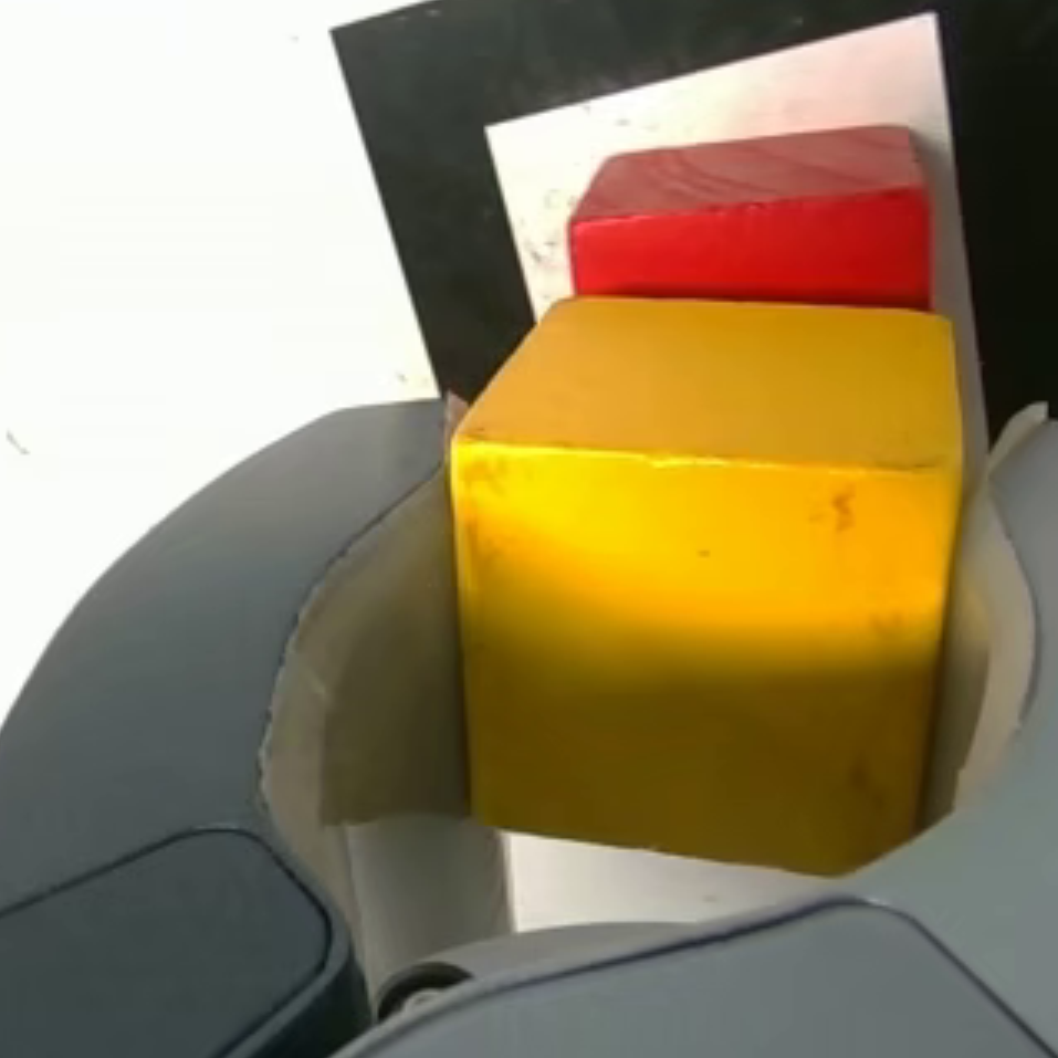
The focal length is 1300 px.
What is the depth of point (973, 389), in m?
0.19
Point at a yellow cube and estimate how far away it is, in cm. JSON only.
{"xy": [708, 492], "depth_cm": 10.0}
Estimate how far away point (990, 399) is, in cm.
18.7
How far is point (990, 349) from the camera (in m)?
0.18
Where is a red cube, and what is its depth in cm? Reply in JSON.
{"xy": [810, 217], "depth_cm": 14.1}
